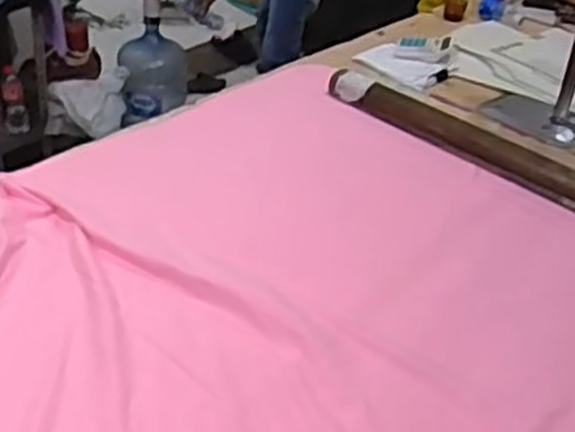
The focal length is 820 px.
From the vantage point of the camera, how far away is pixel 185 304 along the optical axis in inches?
45.17

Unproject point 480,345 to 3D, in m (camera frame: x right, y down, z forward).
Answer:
(0.279, 0.188, 1.176)

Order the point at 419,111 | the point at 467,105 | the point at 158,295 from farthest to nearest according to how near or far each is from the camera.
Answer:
the point at 467,105 > the point at 419,111 > the point at 158,295

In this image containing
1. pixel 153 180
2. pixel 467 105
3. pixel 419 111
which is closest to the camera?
pixel 153 180

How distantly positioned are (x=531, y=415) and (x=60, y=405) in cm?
60.8

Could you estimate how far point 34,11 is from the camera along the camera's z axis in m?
2.585

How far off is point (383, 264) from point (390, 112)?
494mm

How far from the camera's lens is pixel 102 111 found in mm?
2888

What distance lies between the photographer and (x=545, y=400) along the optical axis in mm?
1093

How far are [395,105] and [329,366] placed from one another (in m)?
0.743

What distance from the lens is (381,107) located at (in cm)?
170.5

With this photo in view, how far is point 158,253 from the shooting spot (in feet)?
4.094

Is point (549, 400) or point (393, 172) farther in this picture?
point (393, 172)

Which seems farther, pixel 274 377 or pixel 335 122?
pixel 335 122

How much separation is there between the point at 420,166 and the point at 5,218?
0.767 metres

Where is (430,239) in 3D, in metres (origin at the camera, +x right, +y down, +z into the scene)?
(0.243, 0.040, 1.381)

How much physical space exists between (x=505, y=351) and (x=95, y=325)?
0.580 meters

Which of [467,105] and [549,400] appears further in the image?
[467,105]

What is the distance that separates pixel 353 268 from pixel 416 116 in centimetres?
50.3

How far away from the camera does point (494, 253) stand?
135.7cm

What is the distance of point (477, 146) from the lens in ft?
5.250

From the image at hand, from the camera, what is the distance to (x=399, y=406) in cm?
107.7

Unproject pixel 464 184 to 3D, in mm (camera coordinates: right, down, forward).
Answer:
(334, -58, 1542)
